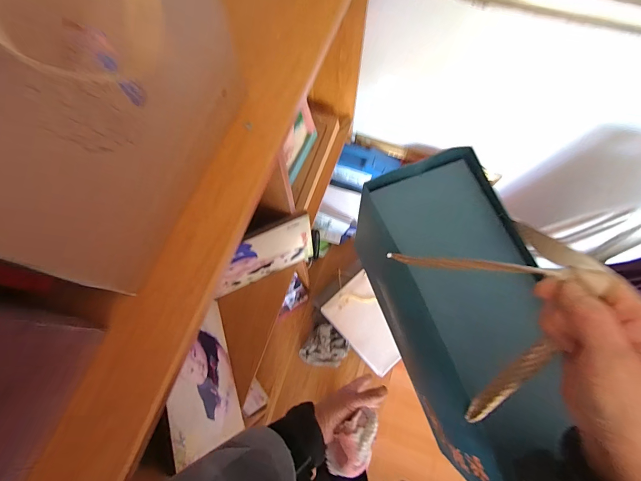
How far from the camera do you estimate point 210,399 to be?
1.956ft

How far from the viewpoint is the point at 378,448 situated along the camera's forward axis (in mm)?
1767

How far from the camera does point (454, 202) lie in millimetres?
388

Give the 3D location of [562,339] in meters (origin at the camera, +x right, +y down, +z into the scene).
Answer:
(0.168, 0.069, 0.224)

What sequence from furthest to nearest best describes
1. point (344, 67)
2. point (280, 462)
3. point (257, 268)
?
point (344, 67) > point (257, 268) > point (280, 462)

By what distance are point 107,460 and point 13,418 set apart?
79 millimetres

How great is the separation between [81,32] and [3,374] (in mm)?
234

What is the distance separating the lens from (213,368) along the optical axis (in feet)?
2.121

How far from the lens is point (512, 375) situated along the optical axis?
26.5cm

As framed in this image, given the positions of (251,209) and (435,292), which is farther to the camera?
(251,209)

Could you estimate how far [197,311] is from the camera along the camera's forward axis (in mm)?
319

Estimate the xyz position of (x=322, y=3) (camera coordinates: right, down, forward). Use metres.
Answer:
(0.003, -0.345, 0.469)

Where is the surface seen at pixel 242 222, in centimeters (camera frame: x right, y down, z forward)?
(-8.6, -2.0, 35.8)

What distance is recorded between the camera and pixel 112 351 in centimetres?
30.4

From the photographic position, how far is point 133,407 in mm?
287

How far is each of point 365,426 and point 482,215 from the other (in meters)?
0.319

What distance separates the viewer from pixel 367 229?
1.444 feet

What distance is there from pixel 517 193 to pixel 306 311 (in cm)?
78.2

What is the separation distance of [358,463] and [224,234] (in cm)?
37.3

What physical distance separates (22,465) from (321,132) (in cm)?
81.4

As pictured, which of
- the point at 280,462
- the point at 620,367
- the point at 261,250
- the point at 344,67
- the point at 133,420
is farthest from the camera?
the point at 344,67

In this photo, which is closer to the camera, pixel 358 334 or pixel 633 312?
pixel 633 312

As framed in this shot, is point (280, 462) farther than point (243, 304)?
No
